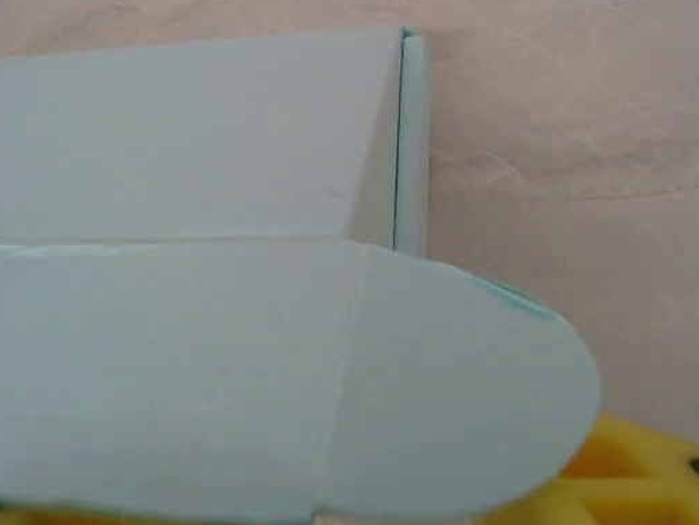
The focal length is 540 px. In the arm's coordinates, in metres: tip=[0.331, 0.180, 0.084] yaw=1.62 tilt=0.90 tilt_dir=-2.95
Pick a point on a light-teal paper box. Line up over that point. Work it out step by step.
Light-teal paper box: pixel (188, 317)
Going straight down, the gripper lands at: (357, 406)
Gap right in the picture ≈ -0.016 m
Gap up in the picture ≈ 0.009 m
Picture right, in the arm's axes = (cos(yaw), sin(yaw)) = (cos(1.62), sin(1.62)) = (-0.049, 0.999)
Picture up, in the arm's axes = (-sin(yaw), cos(yaw)) = (-0.999, -0.049)
Move = gap right × picture right + gap up × picture up = -0.016 × (-0.049, 0.999) + 0.009 × (-0.999, -0.049) = (-0.008, -0.016) m
New position = tip + move = (0.331, 0.180) + (-0.008, -0.016) = (0.323, 0.164) m
Distance to move = √((-0.008)² + (-0.016)²) = 0.018 m
Lined up to begin with (within 0.02 m)? 0.018 < 0.02, so yes
